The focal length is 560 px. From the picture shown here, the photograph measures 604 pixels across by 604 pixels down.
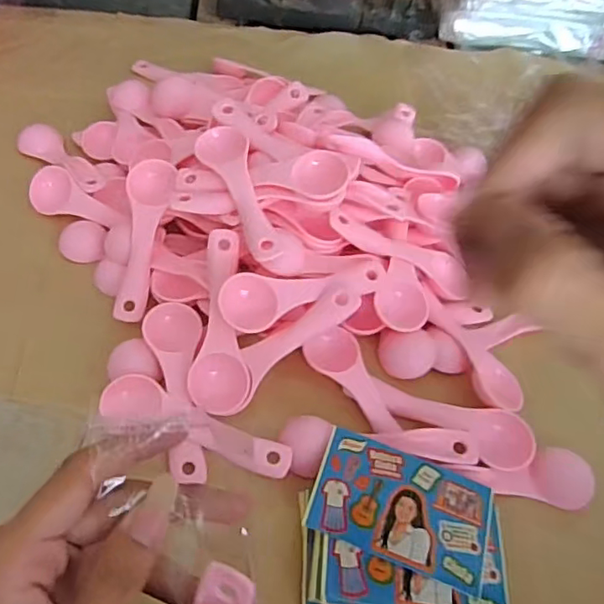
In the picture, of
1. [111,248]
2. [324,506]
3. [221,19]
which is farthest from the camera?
[221,19]

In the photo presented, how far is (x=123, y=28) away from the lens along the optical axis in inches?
22.46

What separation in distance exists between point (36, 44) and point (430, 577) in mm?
560

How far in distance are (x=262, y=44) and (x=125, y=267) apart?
35.8 centimetres

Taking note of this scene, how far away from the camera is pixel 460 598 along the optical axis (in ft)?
0.928

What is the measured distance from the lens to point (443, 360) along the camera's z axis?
1.222 feet

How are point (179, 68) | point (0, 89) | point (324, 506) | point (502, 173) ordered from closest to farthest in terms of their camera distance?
point (502, 173)
point (324, 506)
point (0, 89)
point (179, 68)

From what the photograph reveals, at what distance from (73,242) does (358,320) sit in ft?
0.675

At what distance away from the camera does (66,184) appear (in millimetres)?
399

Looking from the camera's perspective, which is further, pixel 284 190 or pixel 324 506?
pixel 284 190

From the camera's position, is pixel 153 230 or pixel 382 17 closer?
pixel 153 230

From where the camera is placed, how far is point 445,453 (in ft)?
1.103

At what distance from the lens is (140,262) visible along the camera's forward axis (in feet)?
1.193

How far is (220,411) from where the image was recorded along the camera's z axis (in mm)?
323

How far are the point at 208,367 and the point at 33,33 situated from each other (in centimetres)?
42.6

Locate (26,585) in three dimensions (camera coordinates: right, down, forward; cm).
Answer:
(-9.1, 9.3, 17.3)

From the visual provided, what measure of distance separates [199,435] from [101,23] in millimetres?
470

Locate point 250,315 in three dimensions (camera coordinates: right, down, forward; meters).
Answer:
(-0.032, 0.008, 0.331)

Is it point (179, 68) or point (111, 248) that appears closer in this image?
point (111, 248)

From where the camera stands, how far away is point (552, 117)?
0.498ft

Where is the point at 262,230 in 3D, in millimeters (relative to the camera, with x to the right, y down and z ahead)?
(-26, -44, 347)

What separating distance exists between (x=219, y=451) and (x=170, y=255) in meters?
0.138

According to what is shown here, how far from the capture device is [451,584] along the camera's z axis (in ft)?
0.937
